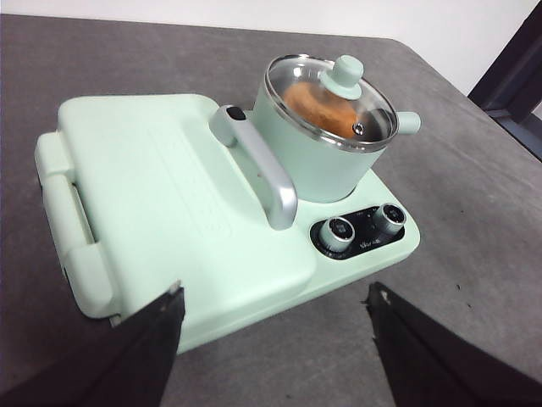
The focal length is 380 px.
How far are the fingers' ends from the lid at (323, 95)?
From the fingertips, the distance to the lid at (323, 95) comes to 0.330 m.

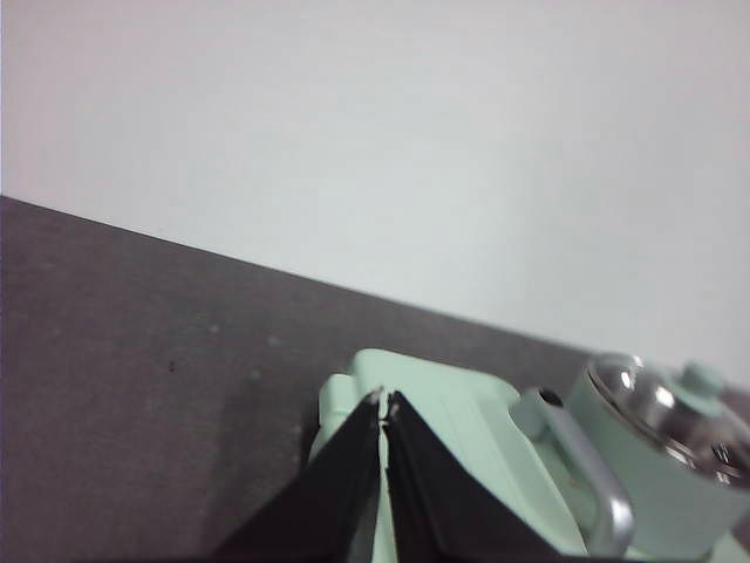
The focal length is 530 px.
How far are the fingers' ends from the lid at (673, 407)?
From the fingertips, the distance to the lid at (673, 407) comes to 0.396 m.

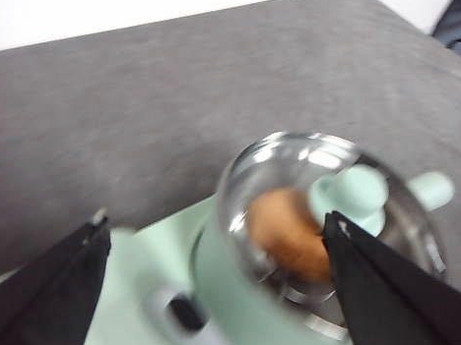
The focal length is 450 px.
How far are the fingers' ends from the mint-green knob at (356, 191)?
From the fingertips, the distance to the mint-green knob at (356, 191) comes to 0.169 m.

